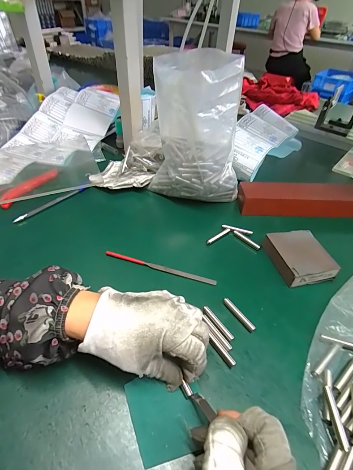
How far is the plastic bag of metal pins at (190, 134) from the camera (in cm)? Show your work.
Opposite edges: (199, 48), (191, 199)
Actual size ≈ 24.4 cm
Size in the image = √((199 − 191)² + (199 − 48)²) = 151 px
Focal length ≈ 270 px
Depth = focal length × actual size / size in the image = 270 × 24.4 / 151 = 43.6 cm
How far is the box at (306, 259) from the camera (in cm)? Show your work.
Opposite edges: (262, 241), (340, 269)
Actual size ≈ 11.5 cm
Size in the image = √((340 − 262)² + (269 − 241)²) = 83 px
Depth = focal length × actual size / size in the image = 270 × 11.5 / 83 = 37.4 cm
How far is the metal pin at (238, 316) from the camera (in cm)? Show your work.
Opposite edges: (223, 298), (254, 331)
Actual size ≈ 5.2 cm
Size in the image = √((254 − 223)² + (331 − 298)²) = 45 px
Depth = focal length × actual size / size in the image = 270 × 5.2 / 45 = 31.2 cm
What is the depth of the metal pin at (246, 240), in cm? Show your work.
Opposite edges: (233, 230), (259, 249)
Actual size ≈ 4.9 cm
Size in the image = √((259 − 233)² + (249 − 230)²) = 32 px
Depth = focal length × actual size / size in the image = 270 × 4.9 / 32 = 41.3 cm
